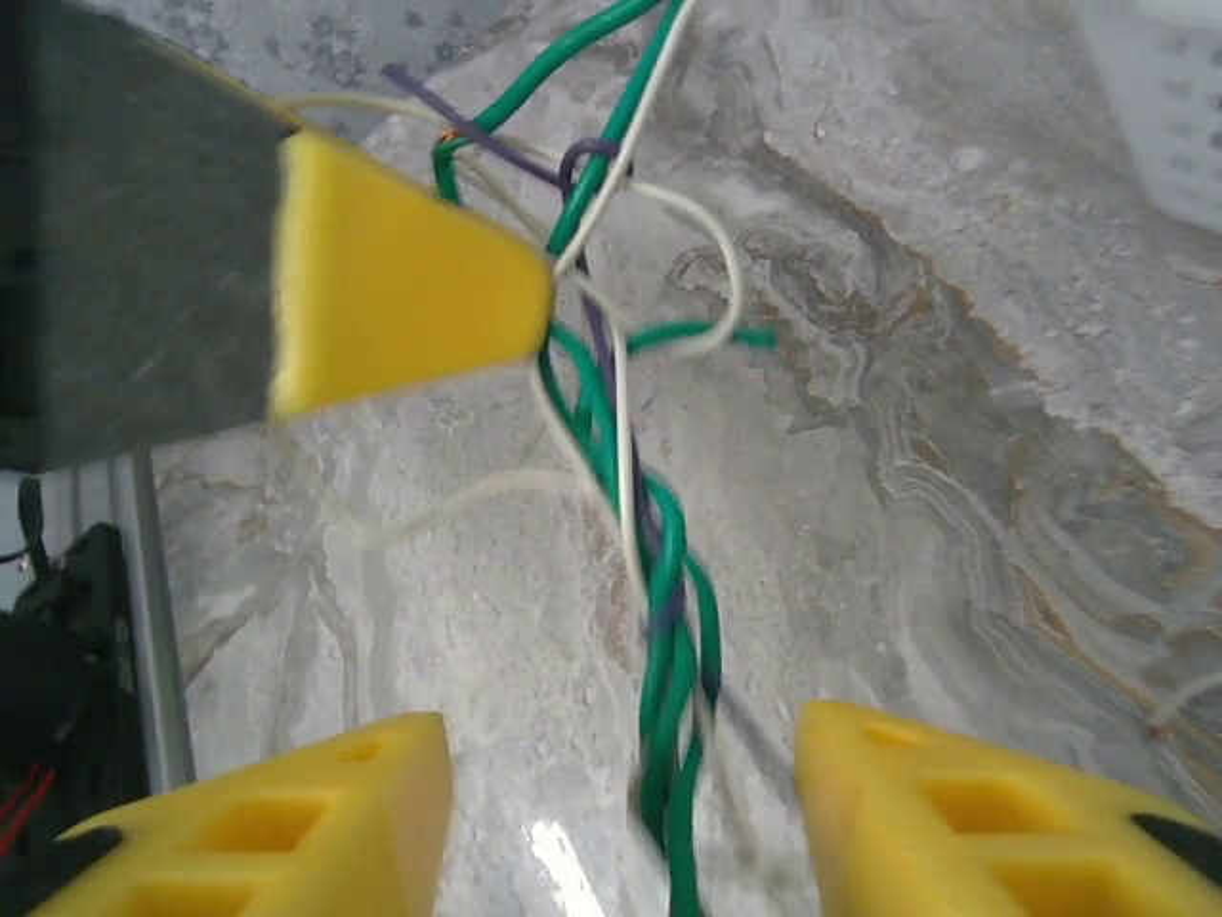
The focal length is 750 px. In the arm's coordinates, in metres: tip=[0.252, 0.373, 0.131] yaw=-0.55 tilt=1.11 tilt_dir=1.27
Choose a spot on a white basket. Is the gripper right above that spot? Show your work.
White basket: at (1156, 48)
Going straight down, the gripper lands at: (832, 850)
Offset right in the image ≈ 0.109 m
Offset up in the image ≈ 0.129 m
Image right, in the arm's axes = (cos(yaw), sin(yaw)) = (cos(-0.55), sin(-0.55)) = (0.853, -0.523)
Image up, in the arm's axes = (-sin(yaw), cos(yaw)) = (0.523, 0.853)
Move = offset right · image right + offset up · image up = 0.109 · (0.853, -0.523) + 0.129 · (0.523, 0.853) = (0.160, 0.053) m
Target = tip + move = (0.252, 0.373) + (0.160, 0.053) = (0.412, 0.426) m
Length of the move = √(0.160² + 0.053²) = 0.169 m
Lined up (within 0.02 m)? 0.169 ≥ 0.02, so no
